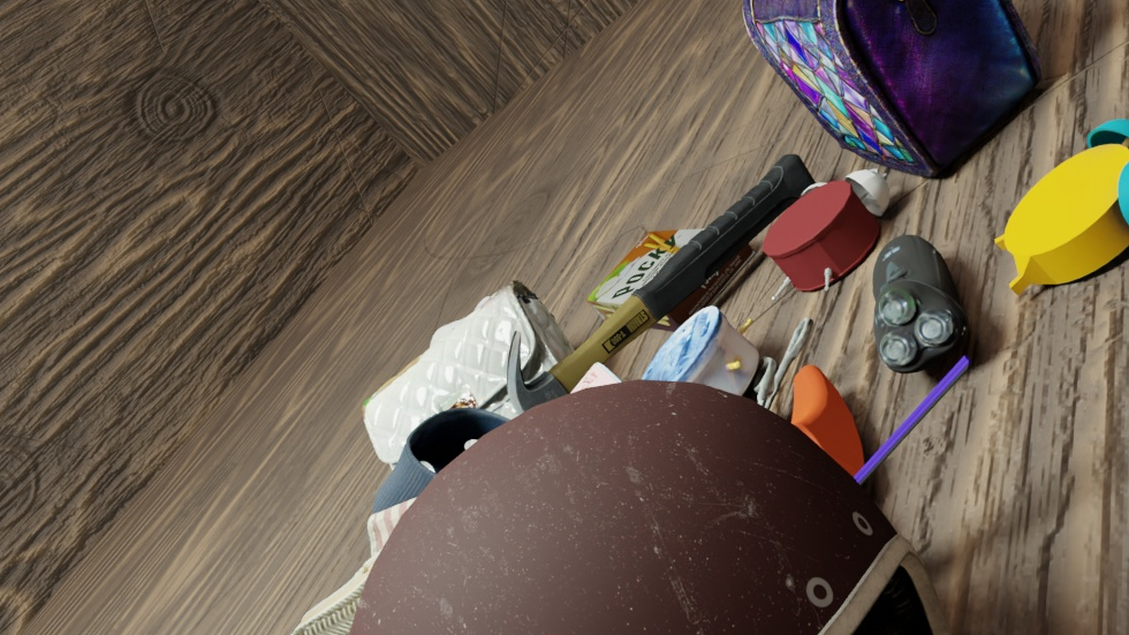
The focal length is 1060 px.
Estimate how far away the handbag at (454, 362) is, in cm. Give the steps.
Opposite edges: (370, 441), (554, 317)
Physical span ≈ 19.8 cm
Apparent span = √((554 − 370)² + (441 − 317)²) = 222 px
Depth = focal length × physical span / apparent span = 1060 × 19.8 / 222 = 94.5 cm
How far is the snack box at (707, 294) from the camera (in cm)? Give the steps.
Opposite edges: (587, 302), (753, 249)
Physical span ≈ 16.8 cm
Apparent span = √((753 − 587)² + (302 − 249)²) = 174 px
Depth = focal length × physical span / apparent span = 1060 × 16.8 / 174 = 102.3 cm
